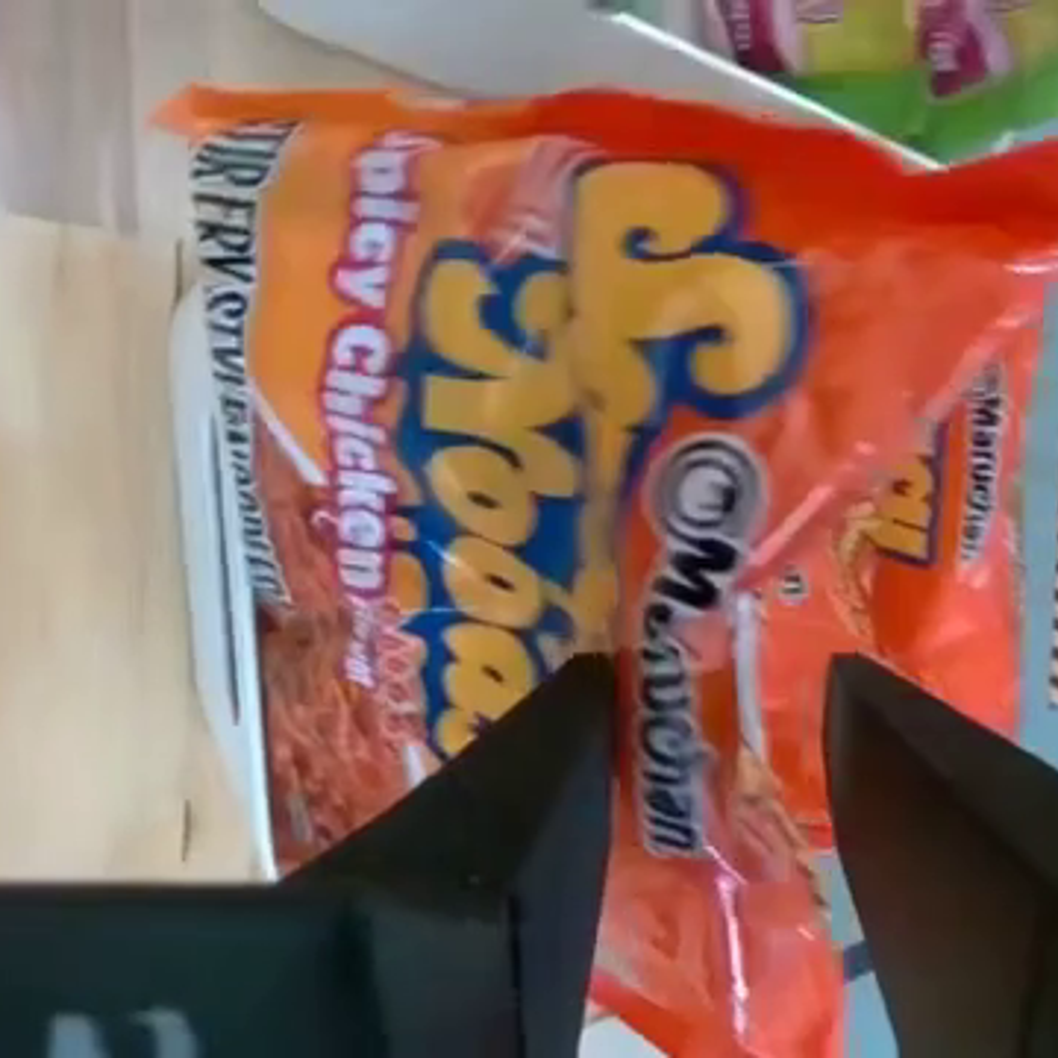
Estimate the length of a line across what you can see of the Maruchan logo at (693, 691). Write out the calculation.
Actual size ≈ 4.7 cm
Opposite edges: (683, 852), (711, 436)
Apparent size = √((711 - 683)² + (852 - 436)²) = 417 px
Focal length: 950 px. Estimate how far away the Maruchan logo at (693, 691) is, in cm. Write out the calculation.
Distance from the camera = focal length · actual size / apparent size = 950 · 4.7 / 417 = 10.7 cm
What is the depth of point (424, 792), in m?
0.071
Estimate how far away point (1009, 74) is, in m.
0.231
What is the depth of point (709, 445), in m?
0.098
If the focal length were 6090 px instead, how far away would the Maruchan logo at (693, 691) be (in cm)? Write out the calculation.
Distance from the camera = focal length · actual size / apparent size = 6090 · 4.7 / 417 = 68.6 cm
